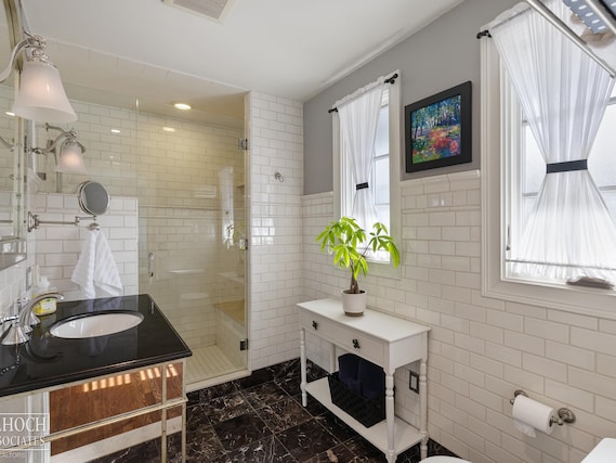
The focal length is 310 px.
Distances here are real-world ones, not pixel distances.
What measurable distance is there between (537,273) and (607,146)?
579 mm

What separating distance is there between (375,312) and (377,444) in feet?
2.49

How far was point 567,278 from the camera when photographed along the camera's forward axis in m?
1.32

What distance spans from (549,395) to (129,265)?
273 cm

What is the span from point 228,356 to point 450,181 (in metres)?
2.51

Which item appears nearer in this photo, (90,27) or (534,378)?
(534,378)

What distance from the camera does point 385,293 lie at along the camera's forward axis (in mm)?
2144

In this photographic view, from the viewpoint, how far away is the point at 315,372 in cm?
280

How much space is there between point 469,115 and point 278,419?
7.58ft

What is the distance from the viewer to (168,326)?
1.51 meters

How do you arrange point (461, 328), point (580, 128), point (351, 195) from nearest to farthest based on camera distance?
point (580, 128)
point (461, 328)
point (351, 195)

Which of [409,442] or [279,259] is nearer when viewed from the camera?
[409,442]

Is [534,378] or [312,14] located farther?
[312,14]

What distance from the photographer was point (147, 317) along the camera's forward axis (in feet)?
5.45

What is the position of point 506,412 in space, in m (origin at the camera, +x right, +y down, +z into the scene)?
(0.96, 0.88, 1.50)

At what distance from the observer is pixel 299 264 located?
3.03 m

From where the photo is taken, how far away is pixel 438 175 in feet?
5.90

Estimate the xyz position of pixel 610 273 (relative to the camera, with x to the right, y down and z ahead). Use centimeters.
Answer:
(118, 16, 120)

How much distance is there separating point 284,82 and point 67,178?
179cm

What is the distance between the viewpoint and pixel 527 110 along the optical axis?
4.60 ft

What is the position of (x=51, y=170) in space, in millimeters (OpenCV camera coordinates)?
(-1794, -424, 2190)

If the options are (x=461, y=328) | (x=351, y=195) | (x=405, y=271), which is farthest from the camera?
(x=351, y=195)

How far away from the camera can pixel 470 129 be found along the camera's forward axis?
1.64 metres
